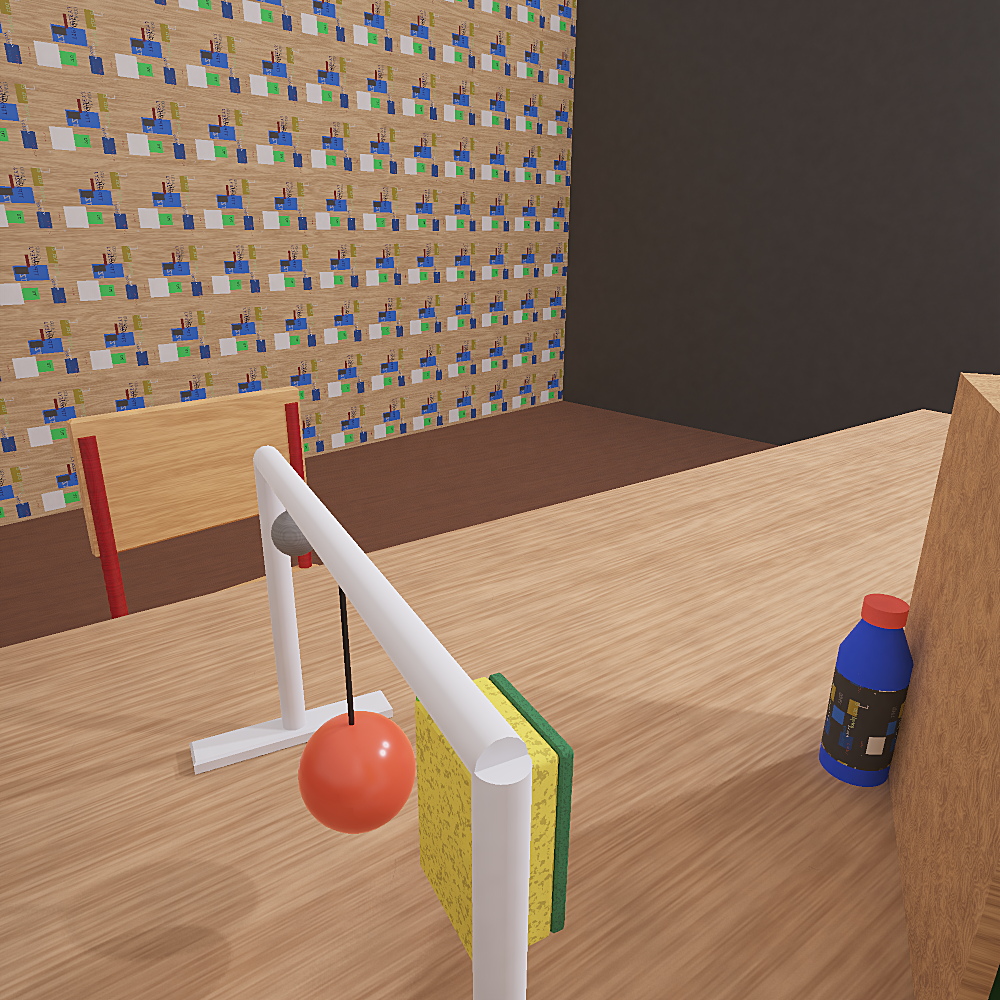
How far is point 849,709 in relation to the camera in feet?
1.82

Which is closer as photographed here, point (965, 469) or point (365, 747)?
point (365, 747)

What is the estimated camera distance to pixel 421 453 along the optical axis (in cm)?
405.6

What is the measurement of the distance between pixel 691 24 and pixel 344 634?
465.7 cm

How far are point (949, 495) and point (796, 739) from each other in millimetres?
238

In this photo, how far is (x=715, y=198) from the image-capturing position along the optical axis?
13.717ft

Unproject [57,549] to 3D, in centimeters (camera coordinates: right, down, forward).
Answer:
(-167.7, 18.8, 281.3)

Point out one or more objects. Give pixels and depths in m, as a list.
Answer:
- ball [356,772]: 0.398 m

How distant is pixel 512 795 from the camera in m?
0.22

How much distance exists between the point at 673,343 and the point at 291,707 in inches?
170.58

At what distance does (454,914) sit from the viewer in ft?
0.96

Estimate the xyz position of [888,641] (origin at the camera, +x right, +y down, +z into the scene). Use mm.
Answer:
(279, 102, 533)

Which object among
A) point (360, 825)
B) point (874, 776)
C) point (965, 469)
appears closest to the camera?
point (360, 825)

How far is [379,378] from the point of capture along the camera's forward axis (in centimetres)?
417.2

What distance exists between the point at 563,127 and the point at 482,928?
5114 mm

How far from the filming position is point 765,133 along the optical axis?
390.4 centimetres

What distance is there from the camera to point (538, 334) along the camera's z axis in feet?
16.41

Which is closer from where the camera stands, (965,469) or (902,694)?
(965,469)
